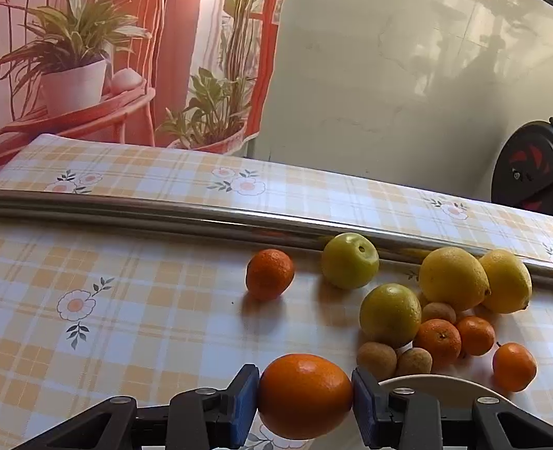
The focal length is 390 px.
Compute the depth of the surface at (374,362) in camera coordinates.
In this image, the depth of the surface at (374,362) is roughly 24.3cm.
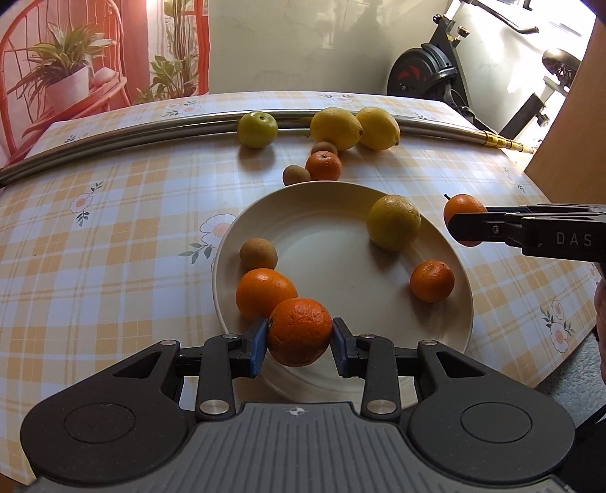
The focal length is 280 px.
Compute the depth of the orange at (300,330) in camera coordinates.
In this image, the depth of the orange at (300,330) is roughly 13.0cm.
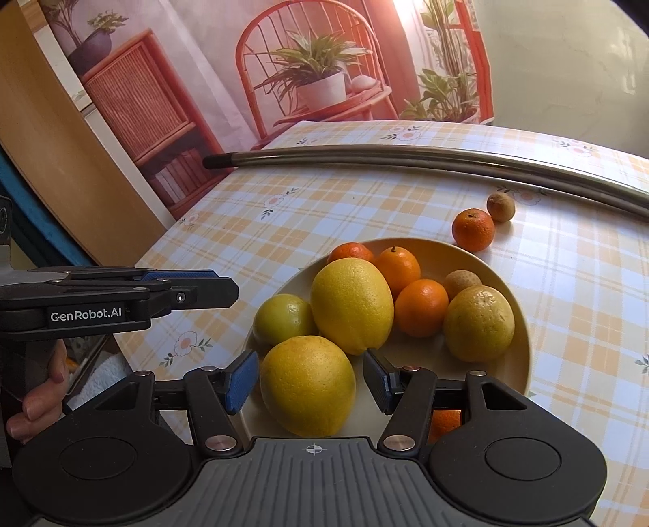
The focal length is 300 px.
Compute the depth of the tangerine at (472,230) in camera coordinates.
In this image, the depth of the tangerine at (472,230) is roughly 21.7cm.
